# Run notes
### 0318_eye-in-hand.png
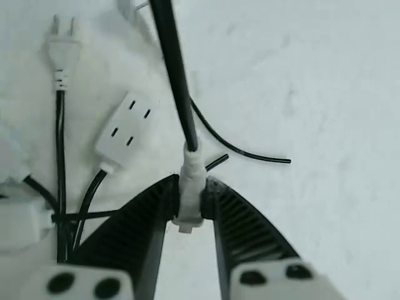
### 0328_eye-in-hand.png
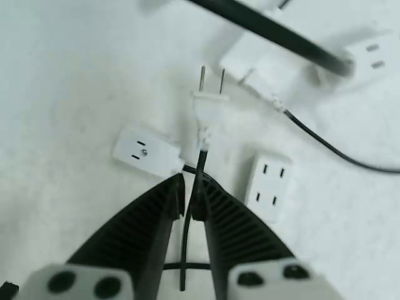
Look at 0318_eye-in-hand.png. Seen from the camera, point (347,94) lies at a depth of 23.3 centimeters.
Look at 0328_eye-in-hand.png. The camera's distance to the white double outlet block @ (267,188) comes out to 21.1 centimeters.
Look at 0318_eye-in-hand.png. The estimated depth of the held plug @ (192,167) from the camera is 11.9 centimeters.
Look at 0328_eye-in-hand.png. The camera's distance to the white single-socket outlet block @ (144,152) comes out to 23.5 centimeters.
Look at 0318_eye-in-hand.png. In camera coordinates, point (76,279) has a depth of 7.3 centimeters.
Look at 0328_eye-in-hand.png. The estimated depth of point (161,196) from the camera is 11.7 centimeters.
